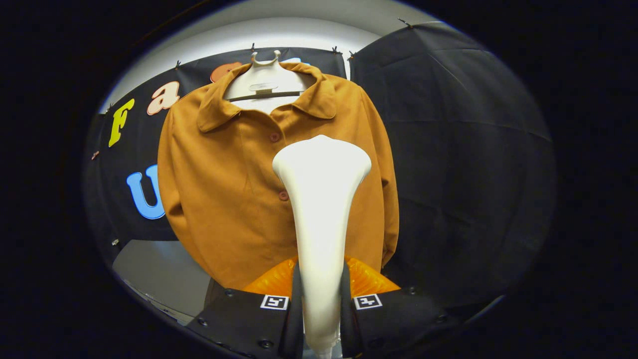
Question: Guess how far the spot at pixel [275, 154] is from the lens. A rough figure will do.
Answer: About 24 cm from the camera.

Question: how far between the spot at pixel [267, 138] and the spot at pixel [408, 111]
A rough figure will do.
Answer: Estimated: 68 cm.

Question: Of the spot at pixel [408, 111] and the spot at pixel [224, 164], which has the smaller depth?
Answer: The nearer one is the spot at pixel [224, 164].

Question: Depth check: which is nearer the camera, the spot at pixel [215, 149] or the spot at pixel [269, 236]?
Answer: Closer: the spot at pixel [215, 149]

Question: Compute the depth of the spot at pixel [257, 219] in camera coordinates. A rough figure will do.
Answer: Roughly 24 cm from the viewpoint.

